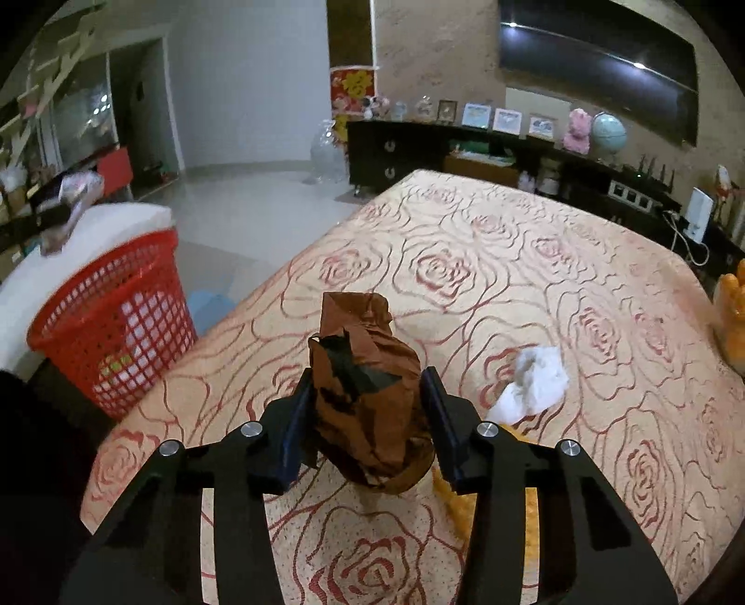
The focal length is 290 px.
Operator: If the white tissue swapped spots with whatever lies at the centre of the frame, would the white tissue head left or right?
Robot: left
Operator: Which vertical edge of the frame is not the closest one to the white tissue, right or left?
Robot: left
